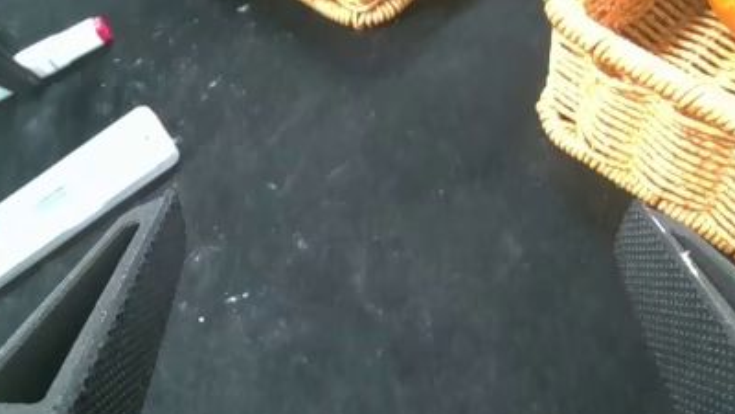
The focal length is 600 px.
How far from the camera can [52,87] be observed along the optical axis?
352mm

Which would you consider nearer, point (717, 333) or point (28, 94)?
point (717, 333)

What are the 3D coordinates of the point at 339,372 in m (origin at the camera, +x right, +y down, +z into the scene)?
(-0.011, 0.066, 0.233)

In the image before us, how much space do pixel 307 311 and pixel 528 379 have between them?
92 mm

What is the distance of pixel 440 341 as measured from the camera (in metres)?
0.23

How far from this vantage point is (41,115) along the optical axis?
13.50 inches

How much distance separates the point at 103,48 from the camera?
14.10 inches

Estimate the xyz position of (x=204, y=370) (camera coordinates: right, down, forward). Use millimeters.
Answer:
(-68, 69, 245)

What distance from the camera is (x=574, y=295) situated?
228 mm

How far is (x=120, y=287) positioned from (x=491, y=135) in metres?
0.20

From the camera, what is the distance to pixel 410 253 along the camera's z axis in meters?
0.25

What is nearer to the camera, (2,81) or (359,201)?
(359,201)

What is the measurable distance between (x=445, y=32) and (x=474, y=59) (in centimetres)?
2.4

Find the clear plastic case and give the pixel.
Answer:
(57, 205)

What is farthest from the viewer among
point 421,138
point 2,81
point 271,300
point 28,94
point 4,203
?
point 28,94

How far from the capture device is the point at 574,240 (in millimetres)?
239

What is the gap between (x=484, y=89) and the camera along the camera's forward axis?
11.15 inches

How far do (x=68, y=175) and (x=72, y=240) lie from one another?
3.3cm
